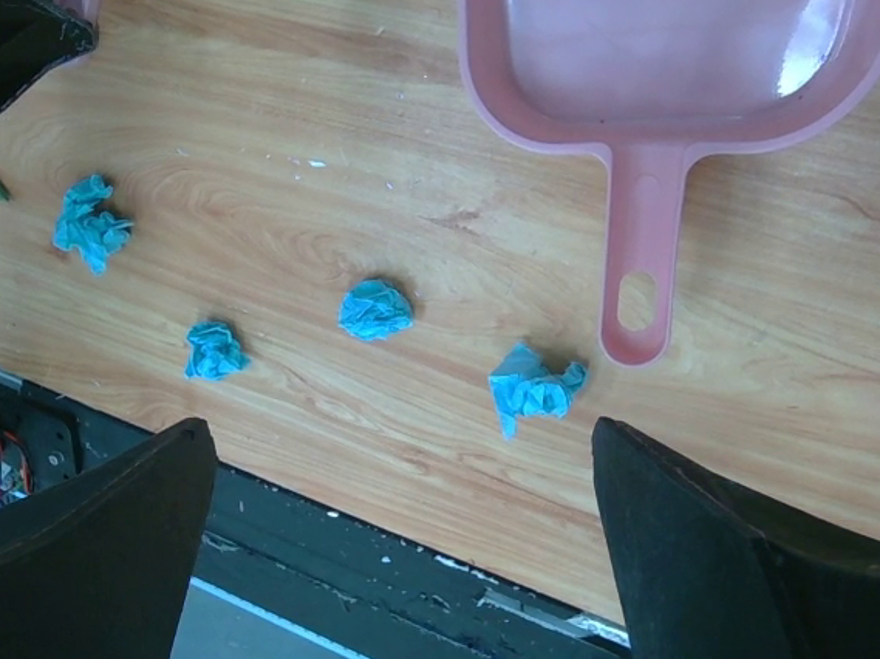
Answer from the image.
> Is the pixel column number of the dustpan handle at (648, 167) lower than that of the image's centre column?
no
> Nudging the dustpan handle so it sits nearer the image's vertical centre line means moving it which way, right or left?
left
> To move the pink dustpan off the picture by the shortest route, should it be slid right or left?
right
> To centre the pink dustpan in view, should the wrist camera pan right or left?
right
